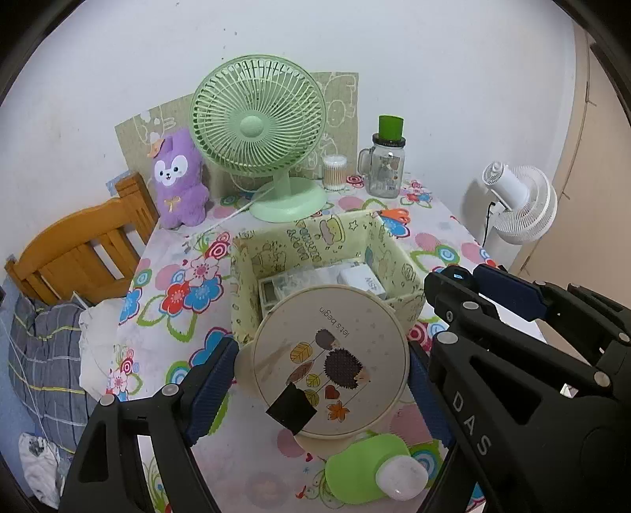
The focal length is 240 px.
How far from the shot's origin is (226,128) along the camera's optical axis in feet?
0.948

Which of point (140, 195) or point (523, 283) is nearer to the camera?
point (523, 283)

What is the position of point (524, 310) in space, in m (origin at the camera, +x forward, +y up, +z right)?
(0.092, -0.018, 0.108)

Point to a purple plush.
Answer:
(180, 182)

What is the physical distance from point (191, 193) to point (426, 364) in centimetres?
52.9

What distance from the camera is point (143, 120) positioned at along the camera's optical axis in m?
0.364

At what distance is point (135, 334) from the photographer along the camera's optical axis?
309 mm

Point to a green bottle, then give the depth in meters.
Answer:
(366, 469), 0.188 meters

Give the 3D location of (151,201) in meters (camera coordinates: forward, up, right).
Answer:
(0.510, 0.197, -0.443)

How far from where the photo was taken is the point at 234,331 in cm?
20.5

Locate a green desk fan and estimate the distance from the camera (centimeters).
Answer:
(256, 130), 29.7 centimeters

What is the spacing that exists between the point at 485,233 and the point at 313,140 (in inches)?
26.09

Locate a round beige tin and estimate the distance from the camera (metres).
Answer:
[329,359], 0.103 metres

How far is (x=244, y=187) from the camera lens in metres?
0.572

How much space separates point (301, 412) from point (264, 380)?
0.022 meters

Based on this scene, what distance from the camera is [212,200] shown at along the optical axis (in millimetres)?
564

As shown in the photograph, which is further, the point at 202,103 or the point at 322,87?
the point at 322,87

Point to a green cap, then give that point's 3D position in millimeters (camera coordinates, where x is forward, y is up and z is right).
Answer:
(391, 128), at (407, 297, 147)

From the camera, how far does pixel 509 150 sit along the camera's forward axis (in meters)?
0.611

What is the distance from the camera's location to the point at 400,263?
26.8cm

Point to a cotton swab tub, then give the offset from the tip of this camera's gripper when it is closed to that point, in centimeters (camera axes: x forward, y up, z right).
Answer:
(334, 171), offset (38.7, 27.4, 3.7)

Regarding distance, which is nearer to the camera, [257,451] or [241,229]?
[257,451]

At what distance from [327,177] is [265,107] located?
283mm
